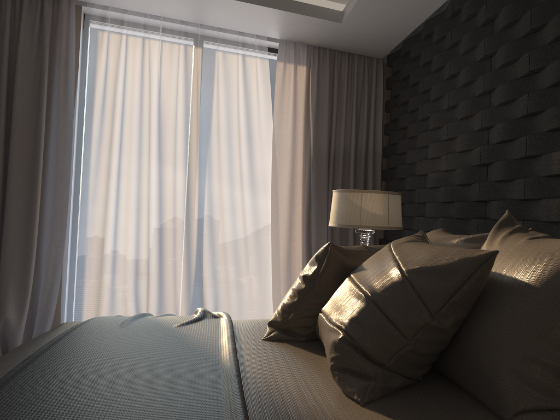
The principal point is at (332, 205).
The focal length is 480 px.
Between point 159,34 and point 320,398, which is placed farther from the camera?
point 159,34

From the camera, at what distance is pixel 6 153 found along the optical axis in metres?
3.21

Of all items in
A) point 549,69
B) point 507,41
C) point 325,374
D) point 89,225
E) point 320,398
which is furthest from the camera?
point 89,225

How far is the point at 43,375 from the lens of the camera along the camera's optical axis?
49.7 inches

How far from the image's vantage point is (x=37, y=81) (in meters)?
3.26

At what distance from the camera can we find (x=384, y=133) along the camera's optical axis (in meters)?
4.17

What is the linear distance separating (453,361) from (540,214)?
1096 millimetres

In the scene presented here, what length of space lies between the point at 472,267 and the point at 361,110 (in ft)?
10.5

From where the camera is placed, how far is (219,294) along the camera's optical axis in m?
3.77

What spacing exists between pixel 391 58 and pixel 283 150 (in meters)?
1.23

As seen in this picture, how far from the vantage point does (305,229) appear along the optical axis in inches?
154

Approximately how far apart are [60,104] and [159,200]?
92 cm

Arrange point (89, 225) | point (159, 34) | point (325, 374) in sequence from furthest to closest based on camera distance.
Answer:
point (159, 34) > point (89, 225) > point (325, 374)

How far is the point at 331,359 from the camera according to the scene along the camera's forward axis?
128 centimetres

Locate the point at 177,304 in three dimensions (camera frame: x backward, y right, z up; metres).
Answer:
(-3.69, -1.19, -0.76)

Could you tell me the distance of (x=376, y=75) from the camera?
428 centimetres

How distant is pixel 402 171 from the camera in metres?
3.74

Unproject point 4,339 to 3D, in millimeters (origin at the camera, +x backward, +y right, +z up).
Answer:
(-3047, -2084, -853)

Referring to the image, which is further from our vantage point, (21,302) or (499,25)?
(21,302)

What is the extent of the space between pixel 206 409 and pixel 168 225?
2.71 m

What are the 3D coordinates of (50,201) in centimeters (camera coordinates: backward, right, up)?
(-325, -191, 2)

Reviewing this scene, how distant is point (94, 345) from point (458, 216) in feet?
6.60

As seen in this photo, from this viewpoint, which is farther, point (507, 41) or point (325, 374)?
point (507, 41)
